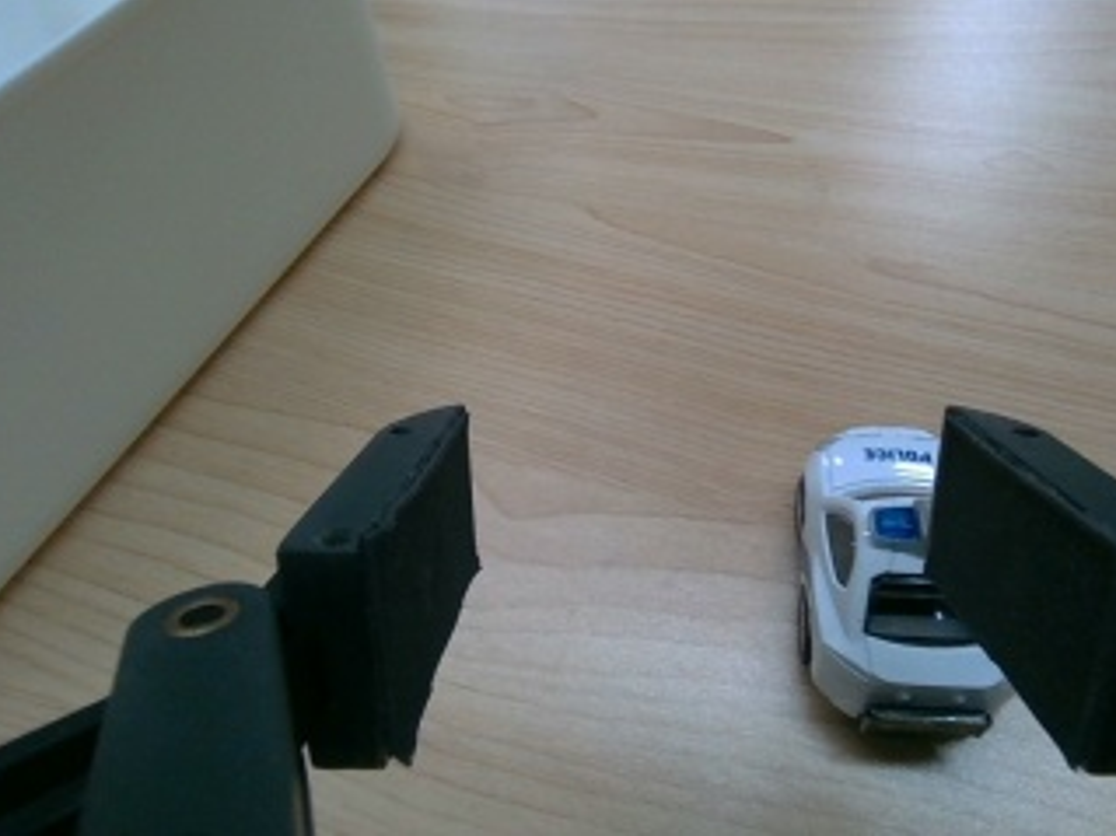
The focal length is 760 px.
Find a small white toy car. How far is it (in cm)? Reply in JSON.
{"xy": [907, 673], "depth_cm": 13.2}
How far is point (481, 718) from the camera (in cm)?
16.0
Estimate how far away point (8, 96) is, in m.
0.143
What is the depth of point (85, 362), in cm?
18.0
